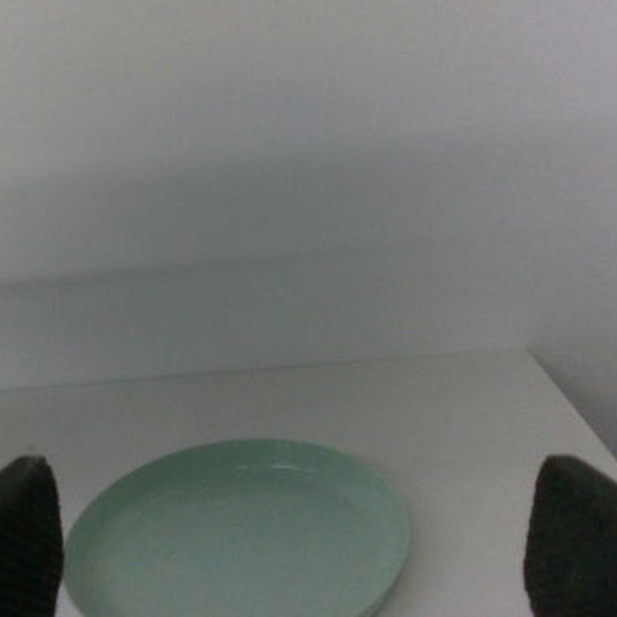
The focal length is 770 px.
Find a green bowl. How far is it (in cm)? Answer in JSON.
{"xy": [239, 532], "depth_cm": 45.3}
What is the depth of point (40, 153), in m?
0.614
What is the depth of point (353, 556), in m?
0.426
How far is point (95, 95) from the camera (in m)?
0.597
